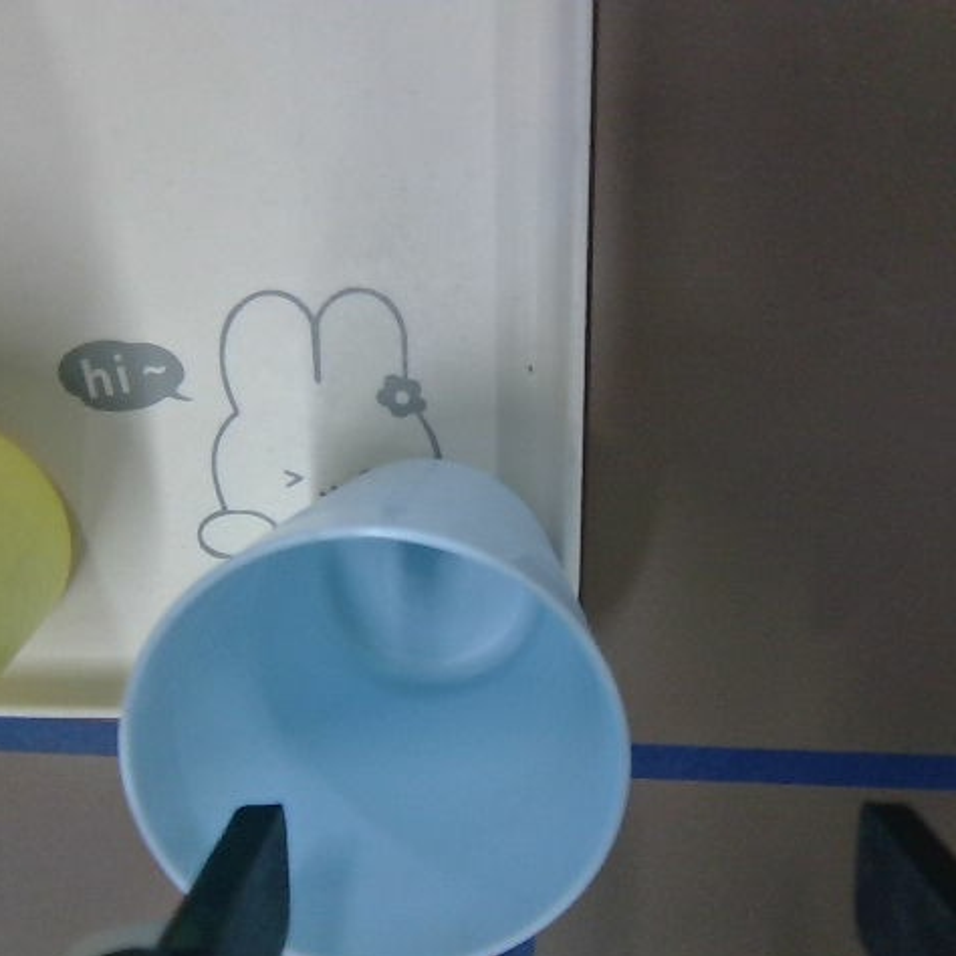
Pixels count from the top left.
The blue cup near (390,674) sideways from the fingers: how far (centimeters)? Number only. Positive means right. -4.0
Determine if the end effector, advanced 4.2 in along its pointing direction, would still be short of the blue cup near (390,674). No
